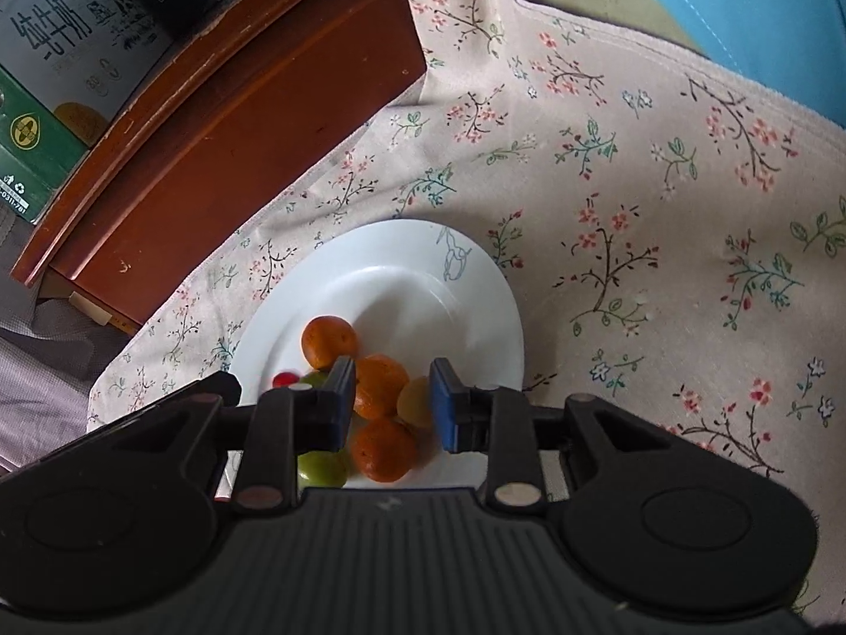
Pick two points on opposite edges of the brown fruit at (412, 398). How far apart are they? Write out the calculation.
True size ≈ 2.1 cm
Edges: (410, 381), (416, 427)
Apparent size = √((416 - 410)² + (427 - 381)²) = 46 px
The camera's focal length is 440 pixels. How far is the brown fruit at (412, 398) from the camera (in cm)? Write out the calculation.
Depth = focal length × true size / apparent size = 440 × 2.1 / 46 = 20.1 cm
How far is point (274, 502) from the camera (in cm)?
5.6
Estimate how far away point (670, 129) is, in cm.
16.9
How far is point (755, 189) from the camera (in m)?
0.13
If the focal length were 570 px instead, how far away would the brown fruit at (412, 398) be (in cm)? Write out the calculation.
Depth = focal length × true size / apparent size = 570 × 2.1 / 46 = 26.0 cm
